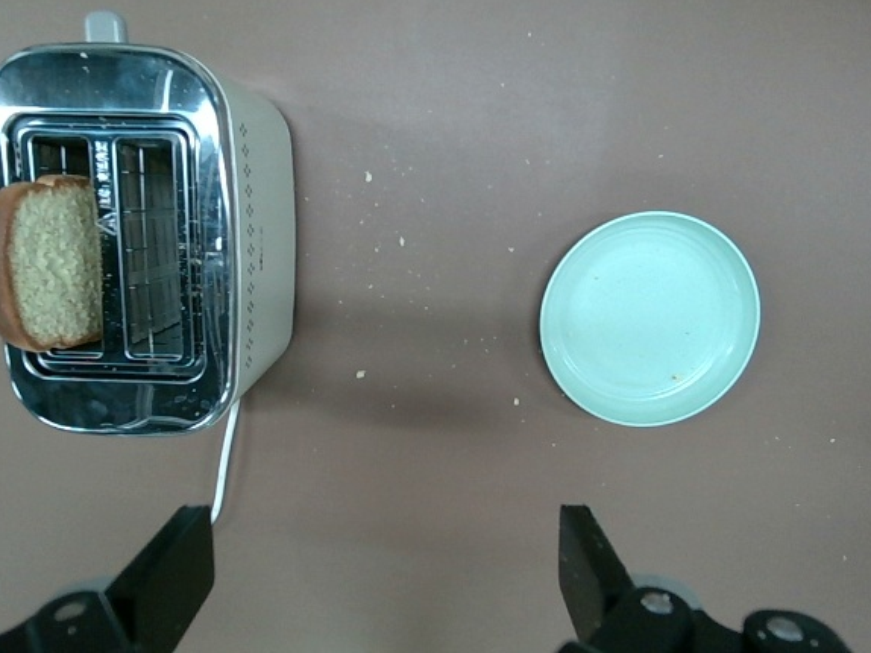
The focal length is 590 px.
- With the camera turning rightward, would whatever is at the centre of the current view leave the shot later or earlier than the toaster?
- Later.
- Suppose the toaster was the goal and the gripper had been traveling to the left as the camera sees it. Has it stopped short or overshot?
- Stopped short.
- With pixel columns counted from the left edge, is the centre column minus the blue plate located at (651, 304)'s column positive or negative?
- Negative.
